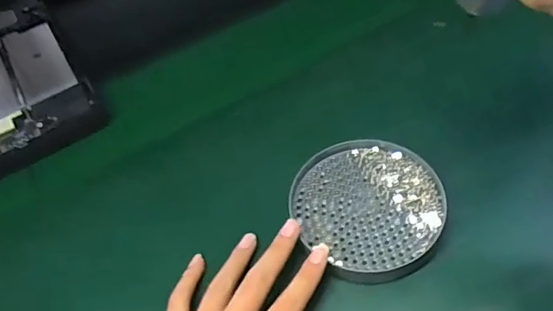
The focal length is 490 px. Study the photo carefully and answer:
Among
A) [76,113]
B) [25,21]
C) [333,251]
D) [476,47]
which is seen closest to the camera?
[333,251]

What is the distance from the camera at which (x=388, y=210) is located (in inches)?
14.58

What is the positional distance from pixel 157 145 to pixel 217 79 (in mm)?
95

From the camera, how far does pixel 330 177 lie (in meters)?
0.394

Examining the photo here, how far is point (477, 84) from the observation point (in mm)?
417

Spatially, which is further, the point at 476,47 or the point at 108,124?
the point at 108,124

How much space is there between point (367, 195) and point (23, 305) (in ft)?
0.961

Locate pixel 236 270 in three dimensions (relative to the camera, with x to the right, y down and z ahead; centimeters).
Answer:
(-2.9, 8.3, 35.4)

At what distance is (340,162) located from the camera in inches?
15.79

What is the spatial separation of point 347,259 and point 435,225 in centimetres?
6.9

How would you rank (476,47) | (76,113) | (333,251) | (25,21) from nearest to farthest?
(333,251) < (476,47) < (76,113) < (25,21)

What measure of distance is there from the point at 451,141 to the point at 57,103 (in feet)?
1.212

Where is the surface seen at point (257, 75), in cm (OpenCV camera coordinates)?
(-2.1, -8.7, 52.8)

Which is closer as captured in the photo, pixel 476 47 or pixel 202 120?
pixel 476 47

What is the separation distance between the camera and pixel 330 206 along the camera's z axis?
0.379 metres

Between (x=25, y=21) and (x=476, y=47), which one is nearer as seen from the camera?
(x=476, y=47)

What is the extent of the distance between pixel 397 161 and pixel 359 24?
180mm

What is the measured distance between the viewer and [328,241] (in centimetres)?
36.1

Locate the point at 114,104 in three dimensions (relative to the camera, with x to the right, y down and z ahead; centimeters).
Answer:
(-16.3, -5.1, 49.0)

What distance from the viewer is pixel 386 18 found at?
491 mm

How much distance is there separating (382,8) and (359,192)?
21.7 centimetres

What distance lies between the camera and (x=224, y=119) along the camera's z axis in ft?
1.680

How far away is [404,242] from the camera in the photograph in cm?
35.2
